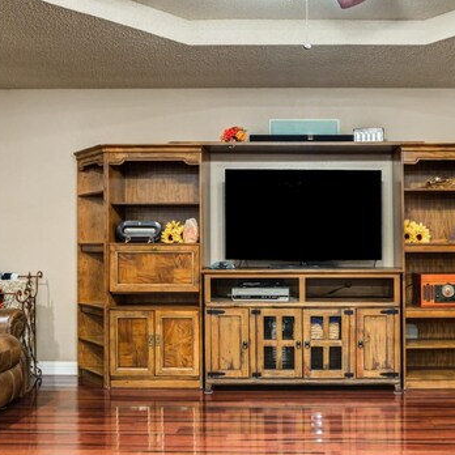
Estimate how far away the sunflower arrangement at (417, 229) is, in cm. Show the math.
Endpoints: (403, 232), (431, 232)
Actual span: about 22.9 cm
Span in the image = 431 - 403 = 28 px
Focal length: about 560 px
Distance = focal length * actual span / span in the image = 560 * 22.9 / 28 = 458.0 cm
